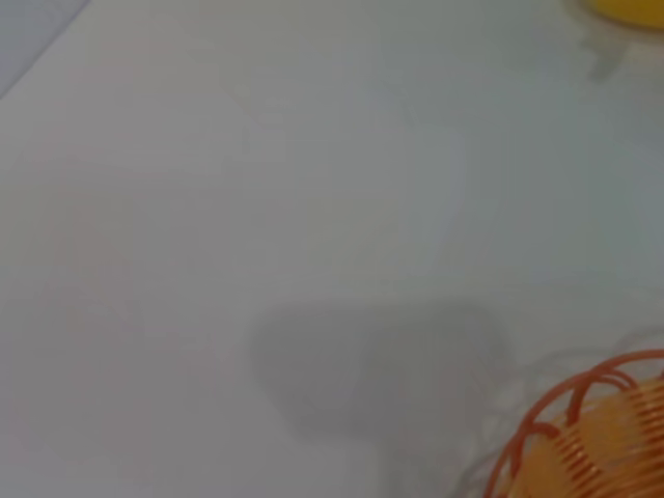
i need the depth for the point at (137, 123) approximately 15.0 in
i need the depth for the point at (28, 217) approximately 13.8 in
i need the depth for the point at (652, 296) approximately 10.7 in
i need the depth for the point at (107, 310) approximately 12.2 in
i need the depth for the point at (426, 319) approximately 11.1 in
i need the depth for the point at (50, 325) approximately 12.2 in
